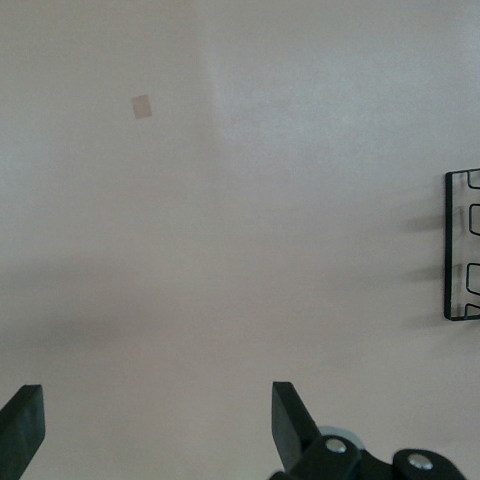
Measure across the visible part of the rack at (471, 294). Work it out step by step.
Physical size ≈ 22.7 cm
Opposite edges: (472, 169), (472, 319)
Size in the image = 319 - 169 = 150 px
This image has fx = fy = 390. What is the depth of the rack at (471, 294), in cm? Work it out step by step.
Depth = focal length · physical size / size in the image = 390 · 22.7 / 150 = 59.0 cm
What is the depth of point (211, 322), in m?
0.591
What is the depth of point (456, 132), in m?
0.551
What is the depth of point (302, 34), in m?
0.529
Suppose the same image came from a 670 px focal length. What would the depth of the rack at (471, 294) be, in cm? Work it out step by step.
Depth = focal length · physical size / size in the image = 670 · 22.7 / 150 = 101.4 cm
